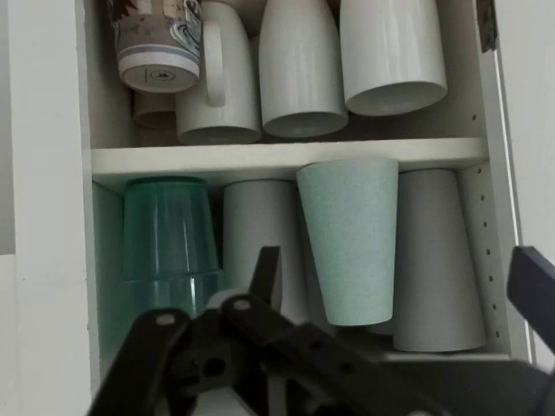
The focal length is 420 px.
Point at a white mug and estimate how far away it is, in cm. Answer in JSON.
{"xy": [395, 78], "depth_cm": 36.7}
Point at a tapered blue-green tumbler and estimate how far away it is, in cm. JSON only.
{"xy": [171, 260], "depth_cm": 32.8}
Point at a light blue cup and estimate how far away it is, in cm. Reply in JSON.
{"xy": [348, 188], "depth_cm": 32.8}
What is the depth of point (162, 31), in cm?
36.5
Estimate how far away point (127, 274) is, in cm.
33.3
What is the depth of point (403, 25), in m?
0.369
